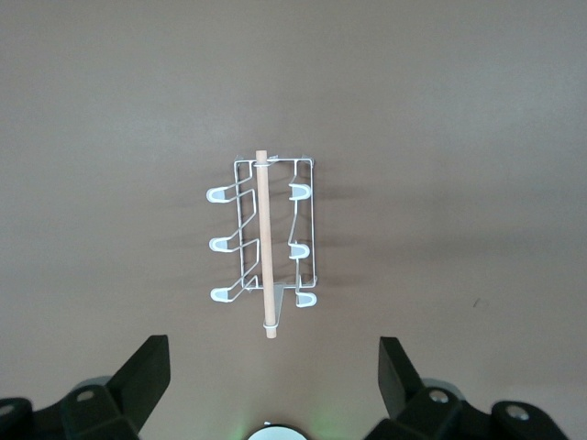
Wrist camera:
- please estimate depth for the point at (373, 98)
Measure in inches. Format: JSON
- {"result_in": 23.0}
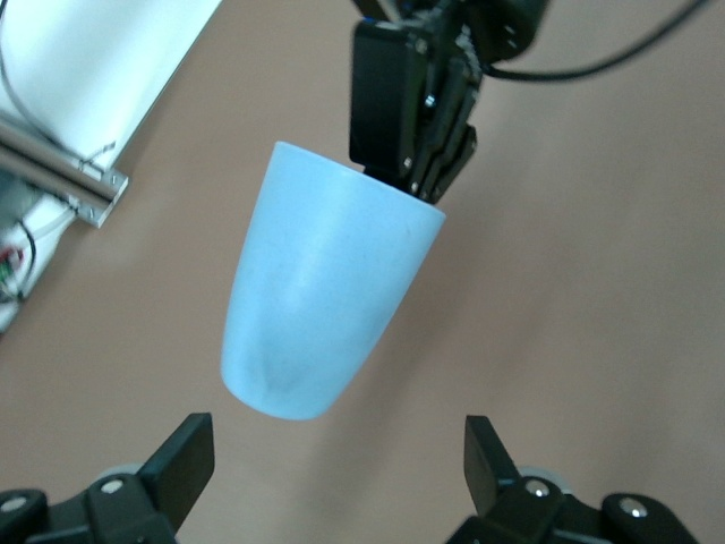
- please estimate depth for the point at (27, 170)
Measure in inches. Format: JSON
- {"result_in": 20.8}
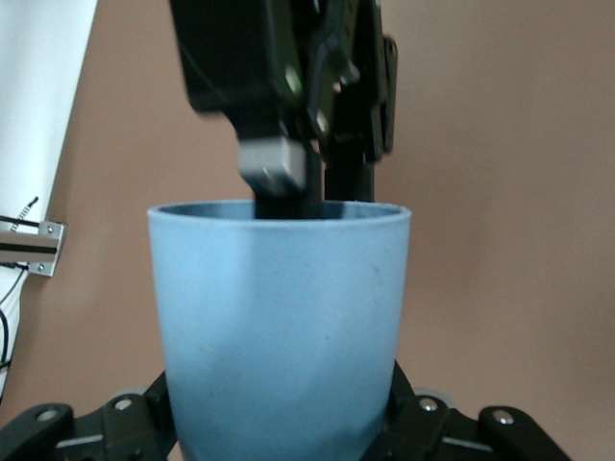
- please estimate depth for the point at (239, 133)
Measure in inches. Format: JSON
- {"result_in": 5.1}
